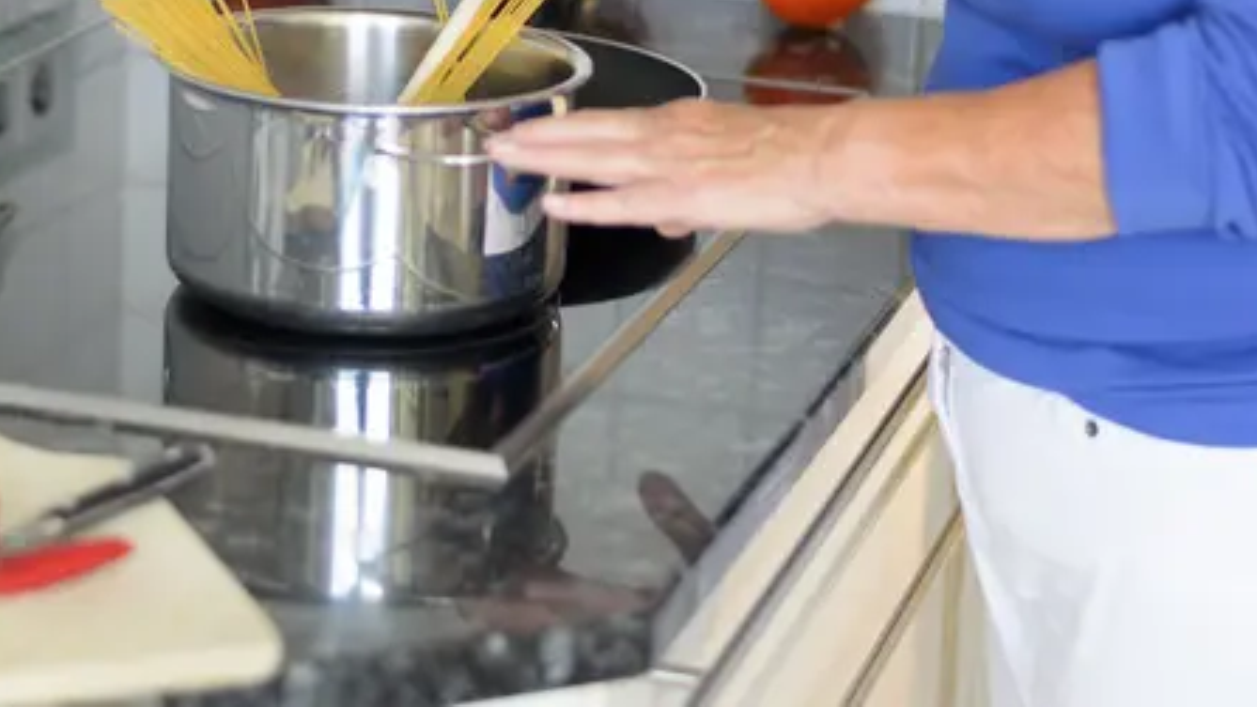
(1) Give the depth of the stainless steel pot at pixel (362, 184) relative to the camera. Answer in centimetres. Round it.
Solution: 203 cm
(2) depth check: pixel (601, 271) vs pixel (1190, 415), which is farther
Solution: pixel (601, 271)
(3) How far is the bundle of spaghetti at pixel (193, 29) from me, looking through this camera, in centimetres? Round it.
Solution: 215 cm
(4) How far away does pixel (52, 339) sit from the point where this was shot, in centimetres? Round it.
Solution: 207 cm
(5) Can you tell how far pixel (745, 497) is from the camera, in centimetres? Round it.
Solution: 193 cm
(6) how far is the bundle of spaghetti at pixel (193, 29) from pixel (601, 271) in real life
Answer in centimetres. Round it.
Solution: 24 cm
(7) Straight-line distance, pixel (52, 339) to the stainless steel pot at pixel (362, 184), in centimetres? Round it.
Solution: 17 cm
